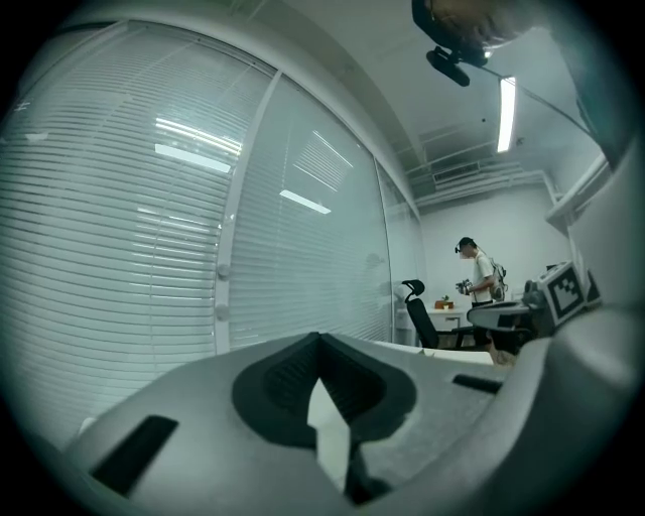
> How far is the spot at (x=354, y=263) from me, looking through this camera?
77.4 cm
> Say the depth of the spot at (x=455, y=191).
223.8 cm
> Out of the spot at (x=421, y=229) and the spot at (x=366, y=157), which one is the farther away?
the spot at (x=421, y=229)
